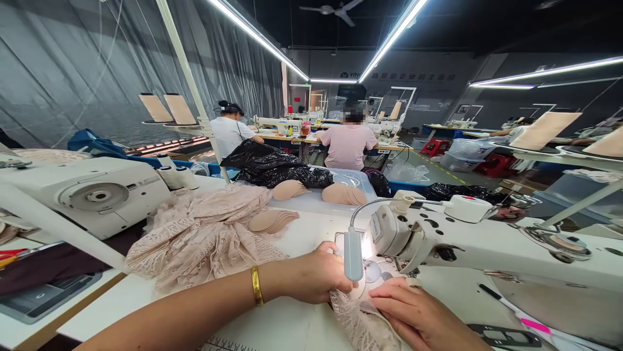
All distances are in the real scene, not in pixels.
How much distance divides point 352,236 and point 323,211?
254mm

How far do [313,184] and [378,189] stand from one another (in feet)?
0.929

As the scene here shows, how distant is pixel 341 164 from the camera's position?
49.77 inches

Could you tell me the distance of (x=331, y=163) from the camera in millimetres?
1314

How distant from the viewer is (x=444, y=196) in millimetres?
602

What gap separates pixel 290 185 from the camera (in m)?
0.532

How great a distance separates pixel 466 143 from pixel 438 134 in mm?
2394

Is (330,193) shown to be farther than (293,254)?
Yes

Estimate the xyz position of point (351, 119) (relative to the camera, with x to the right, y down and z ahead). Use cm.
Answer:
(35.8, -66.4, 134.6)

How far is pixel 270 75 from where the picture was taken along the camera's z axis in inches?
157.04

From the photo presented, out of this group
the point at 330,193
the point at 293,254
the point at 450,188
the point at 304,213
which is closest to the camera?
the point at 293,254

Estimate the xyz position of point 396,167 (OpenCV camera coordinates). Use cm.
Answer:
(96.0, -11.7, 169.6)

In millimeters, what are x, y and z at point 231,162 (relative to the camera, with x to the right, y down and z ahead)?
(-272, -59, 518)

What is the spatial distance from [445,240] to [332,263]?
17.3 centimetres

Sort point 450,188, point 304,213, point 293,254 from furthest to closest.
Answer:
point 450,188, point 304,213, point 293,254

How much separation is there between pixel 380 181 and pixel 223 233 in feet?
1.949

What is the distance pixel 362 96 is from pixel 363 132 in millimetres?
4821

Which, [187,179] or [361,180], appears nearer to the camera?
[187,179]

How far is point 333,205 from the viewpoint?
1.721ft

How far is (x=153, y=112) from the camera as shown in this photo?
500 mm

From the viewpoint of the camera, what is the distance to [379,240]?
221 millimetres

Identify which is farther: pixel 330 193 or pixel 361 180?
pixel 361 180

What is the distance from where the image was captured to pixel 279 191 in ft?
1.690
